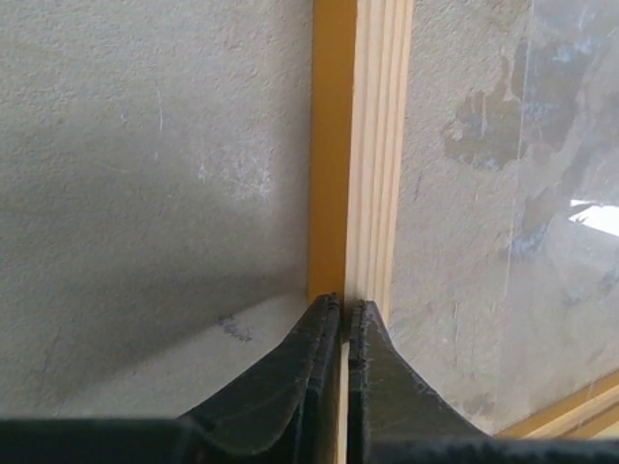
estimated depth of point (189, 125) - 13.0 centimeters
point (144, 29) depth from viewpoint - 11.9 centimeters
point (335, 148) camera distance - 13.8 centimeters
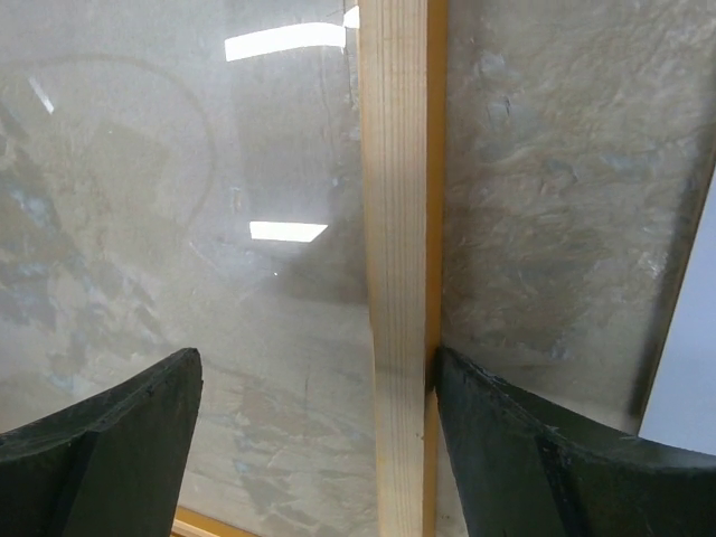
estimated depth of point (709, 148) - 10.7 centimeters
point (148, 201) depth from viewpoint - 16.9 centimeters
point (382, 411) camera distance - 15.4 centimeters
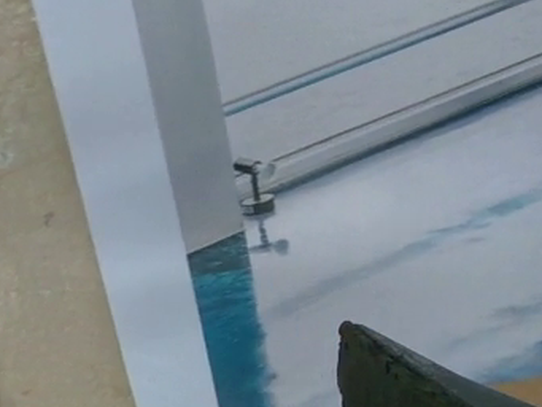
estimated depth of point (441, 221) - 22.7 centimeters
point (89, 264) depth from viewpoint - 21.4 centimeters
point (299, 209) camera distance - 21.8 centimeters
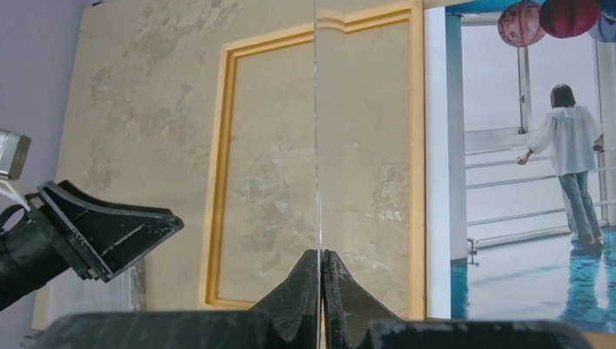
estimated depth of point (190, 171) - 65.5 centimeters
point (182, 158) depth from viewpoint - 66.9 centimeters
point (272, 74) camera distance - 61.5 centimeters
